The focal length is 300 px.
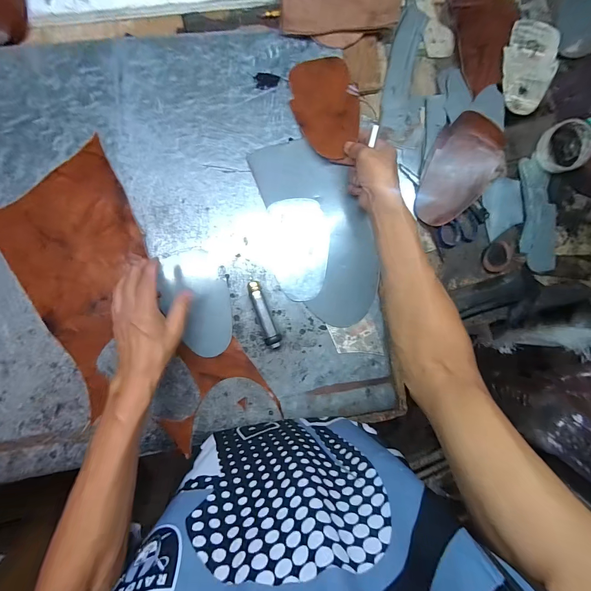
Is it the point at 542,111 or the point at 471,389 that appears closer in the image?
the point at 471,389

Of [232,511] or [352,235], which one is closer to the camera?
[232,511]

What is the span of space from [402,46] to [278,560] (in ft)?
2.333

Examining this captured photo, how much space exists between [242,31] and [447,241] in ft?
1.564

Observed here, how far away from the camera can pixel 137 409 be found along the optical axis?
0.351m

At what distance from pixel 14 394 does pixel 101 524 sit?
0.273 metres

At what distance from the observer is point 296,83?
0.473 meters

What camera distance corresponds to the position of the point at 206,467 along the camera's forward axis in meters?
0.355

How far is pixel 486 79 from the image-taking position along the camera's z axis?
512mm

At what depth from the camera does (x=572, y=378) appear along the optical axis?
54.88 inches

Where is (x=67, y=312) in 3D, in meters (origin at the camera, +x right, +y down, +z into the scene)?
(-0.342, 0.025, 0.450)

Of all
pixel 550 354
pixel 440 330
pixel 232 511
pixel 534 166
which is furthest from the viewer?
pixel 550 354

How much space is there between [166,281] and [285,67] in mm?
388

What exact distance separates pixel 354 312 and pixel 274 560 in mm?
347

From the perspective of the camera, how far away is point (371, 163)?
0.397m

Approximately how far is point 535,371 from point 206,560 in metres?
1.783

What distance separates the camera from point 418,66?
52.1 centimetres

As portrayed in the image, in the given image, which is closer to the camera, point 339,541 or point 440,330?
point 339,541

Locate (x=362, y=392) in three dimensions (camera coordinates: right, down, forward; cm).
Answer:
(10.9, 15.7, 48.6)

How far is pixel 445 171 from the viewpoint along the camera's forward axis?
510mm

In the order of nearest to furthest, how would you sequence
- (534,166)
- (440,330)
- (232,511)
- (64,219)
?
(232,511)
(440,330)
(64,219)
(534,166)

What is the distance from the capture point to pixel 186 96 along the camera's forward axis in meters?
0.463

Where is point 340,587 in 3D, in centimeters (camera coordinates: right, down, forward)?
(2.9, 18.6, 19.1)
